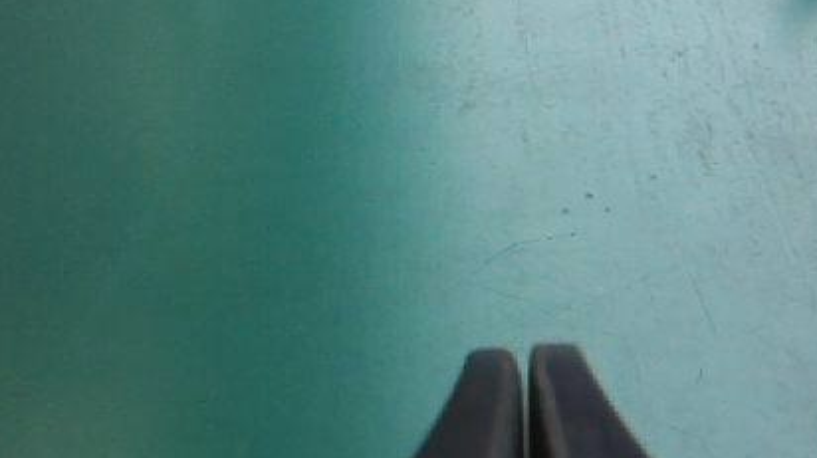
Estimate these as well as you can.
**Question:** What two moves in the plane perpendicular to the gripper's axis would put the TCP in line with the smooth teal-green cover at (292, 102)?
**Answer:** 100mm left; 61mm down

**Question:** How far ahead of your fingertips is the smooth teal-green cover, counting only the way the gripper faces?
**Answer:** about 328mm

